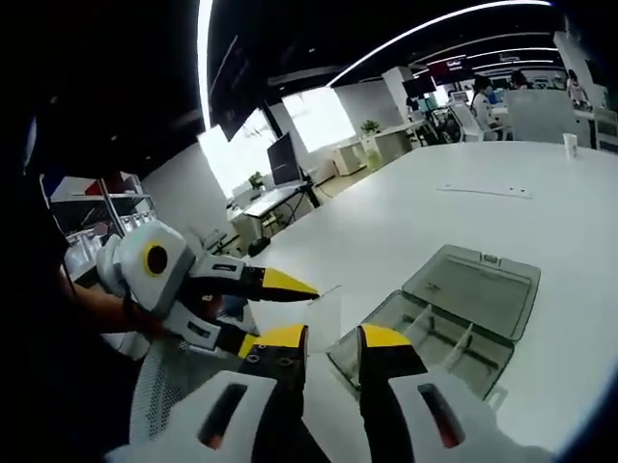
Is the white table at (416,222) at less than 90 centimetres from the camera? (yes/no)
Yes

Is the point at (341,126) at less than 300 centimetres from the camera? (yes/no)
No

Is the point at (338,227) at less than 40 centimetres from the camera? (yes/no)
No

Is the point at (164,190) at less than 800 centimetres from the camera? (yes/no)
Yes

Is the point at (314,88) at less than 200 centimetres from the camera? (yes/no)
No

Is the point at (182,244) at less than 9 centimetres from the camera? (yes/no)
No

